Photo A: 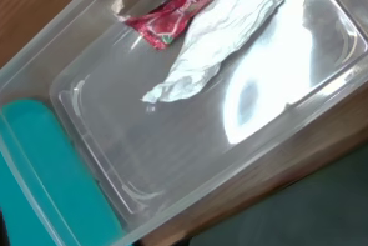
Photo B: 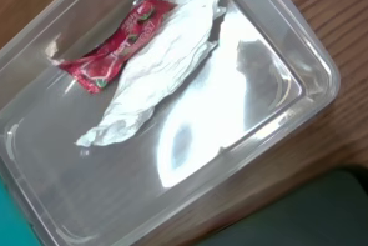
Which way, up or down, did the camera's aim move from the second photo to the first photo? down
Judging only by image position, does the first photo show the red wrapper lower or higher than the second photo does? higher
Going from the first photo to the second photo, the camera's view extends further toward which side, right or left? right
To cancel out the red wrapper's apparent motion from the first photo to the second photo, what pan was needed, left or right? left
